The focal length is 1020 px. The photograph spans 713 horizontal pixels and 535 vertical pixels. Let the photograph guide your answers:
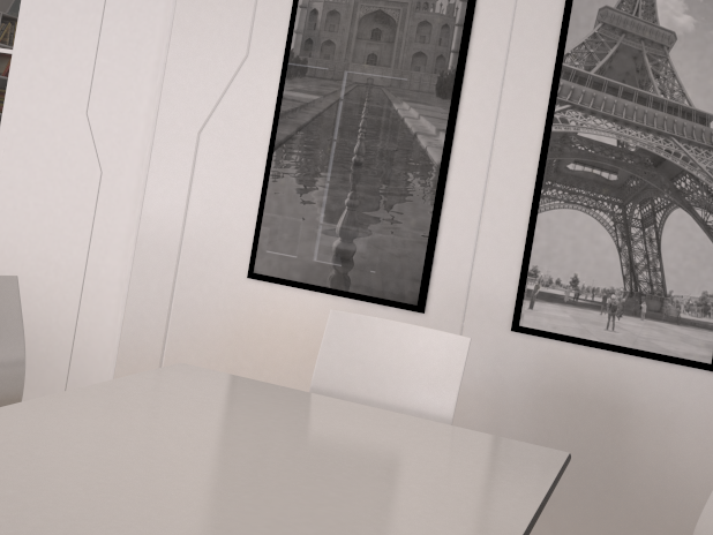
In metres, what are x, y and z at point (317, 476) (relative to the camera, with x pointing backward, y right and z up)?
(-2.24, -0.08, -0.45)

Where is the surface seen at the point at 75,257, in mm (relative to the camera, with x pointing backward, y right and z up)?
(-4830, -1306, 50)

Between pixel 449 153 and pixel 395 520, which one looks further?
pixel 449 153

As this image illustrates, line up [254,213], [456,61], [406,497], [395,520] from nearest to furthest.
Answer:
[395,520] < [406,497] < [456,61] < [254,213]

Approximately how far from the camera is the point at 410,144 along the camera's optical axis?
411 cm

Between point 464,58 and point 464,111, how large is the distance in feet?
0.70

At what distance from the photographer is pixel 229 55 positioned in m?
4.38

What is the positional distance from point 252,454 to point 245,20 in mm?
2517

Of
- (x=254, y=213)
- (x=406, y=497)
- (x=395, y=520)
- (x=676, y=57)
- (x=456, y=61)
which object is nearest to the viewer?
(x=395, y=520)

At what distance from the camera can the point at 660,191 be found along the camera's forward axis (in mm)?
3807

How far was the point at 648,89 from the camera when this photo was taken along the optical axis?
3807mm

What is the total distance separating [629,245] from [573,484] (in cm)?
94

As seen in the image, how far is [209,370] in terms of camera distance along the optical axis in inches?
124

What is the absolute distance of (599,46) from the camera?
386 cm

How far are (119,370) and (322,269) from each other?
3.46 ft

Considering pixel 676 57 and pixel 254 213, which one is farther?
pixel 254 213

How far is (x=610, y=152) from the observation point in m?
3.86

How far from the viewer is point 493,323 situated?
405 centimetres

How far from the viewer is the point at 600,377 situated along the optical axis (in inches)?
154

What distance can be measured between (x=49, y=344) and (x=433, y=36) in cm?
231

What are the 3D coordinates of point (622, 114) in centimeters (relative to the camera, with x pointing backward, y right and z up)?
(-384, 102, 58)

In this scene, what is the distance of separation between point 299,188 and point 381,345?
1.17m
